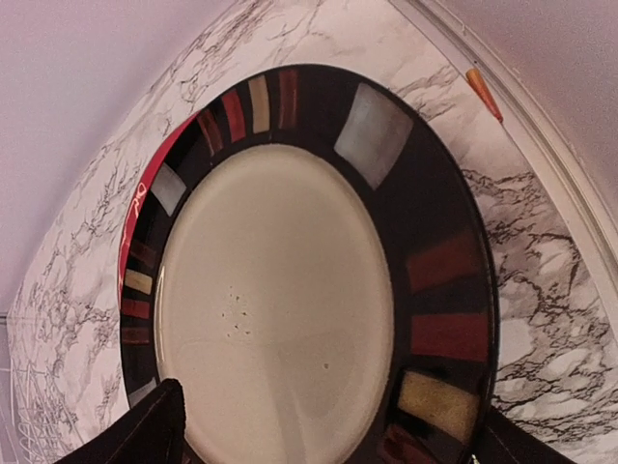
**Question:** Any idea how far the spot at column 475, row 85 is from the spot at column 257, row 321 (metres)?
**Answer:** 0.201 m

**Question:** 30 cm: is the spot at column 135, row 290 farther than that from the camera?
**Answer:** No

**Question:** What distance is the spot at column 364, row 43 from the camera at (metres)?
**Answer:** 0.196 m

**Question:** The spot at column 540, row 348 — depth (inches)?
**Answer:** 4.7 in

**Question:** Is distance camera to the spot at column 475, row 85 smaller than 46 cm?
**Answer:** Yes

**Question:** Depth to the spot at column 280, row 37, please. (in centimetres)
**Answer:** 23.7 cm

